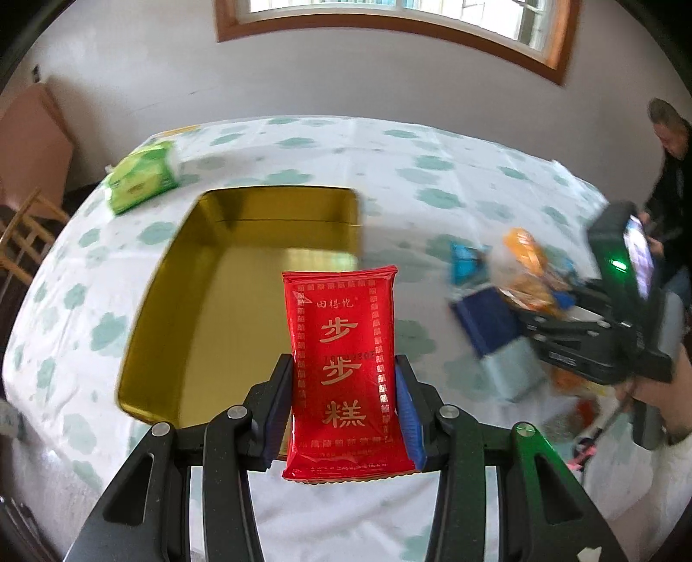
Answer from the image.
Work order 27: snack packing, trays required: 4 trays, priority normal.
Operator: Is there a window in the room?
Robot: Yes, at the top
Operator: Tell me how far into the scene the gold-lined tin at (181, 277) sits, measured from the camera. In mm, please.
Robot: 237 millimetres
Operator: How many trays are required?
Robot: 4 trays
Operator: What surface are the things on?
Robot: They are on a table covered with a white cloth with pale green patches.
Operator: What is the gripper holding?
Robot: A shiny red packet with Chinese writing
